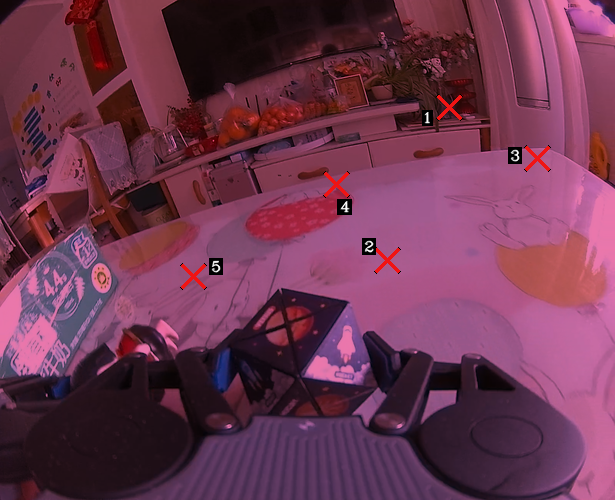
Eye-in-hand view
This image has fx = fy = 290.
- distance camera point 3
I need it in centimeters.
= 28.4
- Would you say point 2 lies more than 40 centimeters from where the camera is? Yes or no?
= no
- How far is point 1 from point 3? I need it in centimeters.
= 99.7
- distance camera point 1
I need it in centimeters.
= 102.6
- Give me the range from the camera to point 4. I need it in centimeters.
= 37.8
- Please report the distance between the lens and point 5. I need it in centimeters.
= 28.8
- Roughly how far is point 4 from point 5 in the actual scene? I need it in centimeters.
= 22.4
